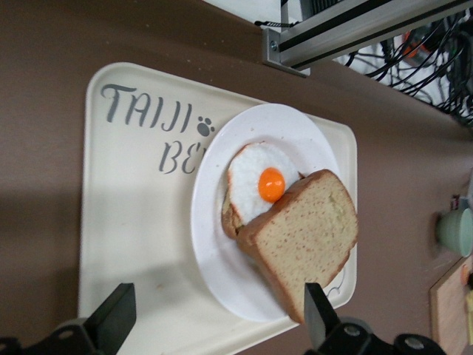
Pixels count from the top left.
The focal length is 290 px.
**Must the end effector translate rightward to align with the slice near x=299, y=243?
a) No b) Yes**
b

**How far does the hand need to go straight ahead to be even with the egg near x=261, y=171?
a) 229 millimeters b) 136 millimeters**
b

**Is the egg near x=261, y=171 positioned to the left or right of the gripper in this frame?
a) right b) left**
a

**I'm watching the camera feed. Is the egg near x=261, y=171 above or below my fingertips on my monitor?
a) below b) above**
b

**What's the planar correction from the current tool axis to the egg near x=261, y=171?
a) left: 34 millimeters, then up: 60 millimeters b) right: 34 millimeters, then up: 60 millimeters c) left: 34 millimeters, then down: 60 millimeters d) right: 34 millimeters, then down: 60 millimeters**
b

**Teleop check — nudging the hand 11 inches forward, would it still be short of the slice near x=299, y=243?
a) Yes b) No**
b

